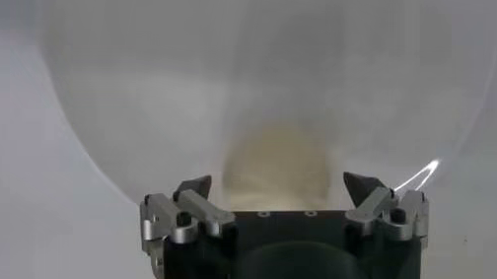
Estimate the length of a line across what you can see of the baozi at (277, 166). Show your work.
True size ≈ 8.3 cm
Opposite edges: (224, 169), (329, 165)
Size in the image = √((329 - 224)² + (169 - 165)²) = 105 px
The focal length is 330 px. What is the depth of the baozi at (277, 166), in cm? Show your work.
Distance from the camera = focal length × true size / size in the image = 330 × 8.3 / 105 = 26.1 cm
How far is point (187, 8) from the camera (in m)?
0.228
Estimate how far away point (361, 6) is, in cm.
24.2
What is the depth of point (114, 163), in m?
0.239
